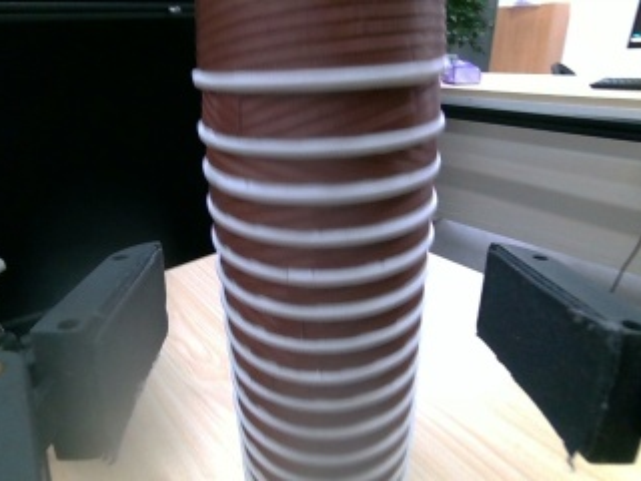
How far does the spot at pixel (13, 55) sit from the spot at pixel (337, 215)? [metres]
1.185 m
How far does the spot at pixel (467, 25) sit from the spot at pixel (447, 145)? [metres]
2.953 m
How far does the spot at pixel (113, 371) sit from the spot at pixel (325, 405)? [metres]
0.109 m
